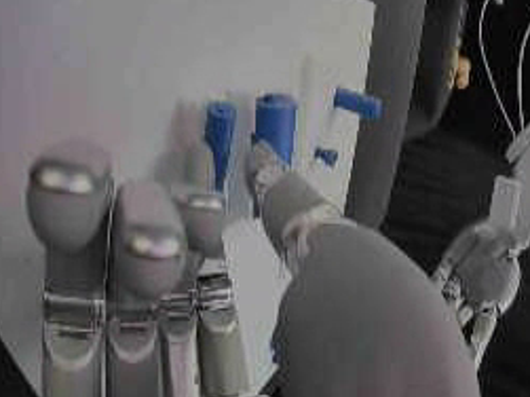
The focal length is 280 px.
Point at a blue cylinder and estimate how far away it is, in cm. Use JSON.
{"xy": [275, 110], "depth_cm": 14.0}
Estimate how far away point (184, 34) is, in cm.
11.5
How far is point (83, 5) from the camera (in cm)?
7.9
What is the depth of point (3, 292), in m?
0.089
